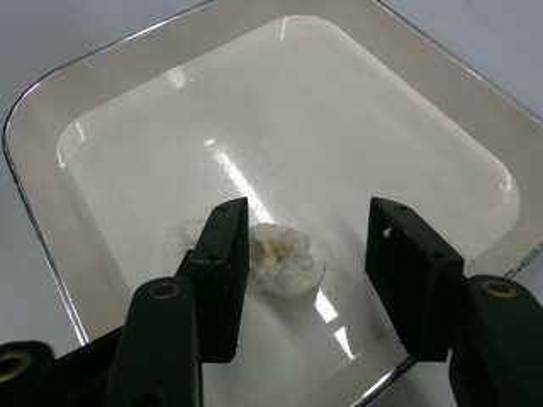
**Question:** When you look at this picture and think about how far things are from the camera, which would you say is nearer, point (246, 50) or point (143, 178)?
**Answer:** point (143, 178)

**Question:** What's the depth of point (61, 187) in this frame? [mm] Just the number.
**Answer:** 134

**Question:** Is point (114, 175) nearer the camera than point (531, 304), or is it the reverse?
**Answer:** point (531, 304)

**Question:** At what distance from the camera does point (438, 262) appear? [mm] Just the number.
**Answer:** 65

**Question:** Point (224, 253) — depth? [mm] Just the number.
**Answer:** 70

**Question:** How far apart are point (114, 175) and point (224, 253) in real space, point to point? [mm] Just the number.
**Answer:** 85

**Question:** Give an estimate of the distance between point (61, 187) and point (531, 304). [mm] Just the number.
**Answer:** 141

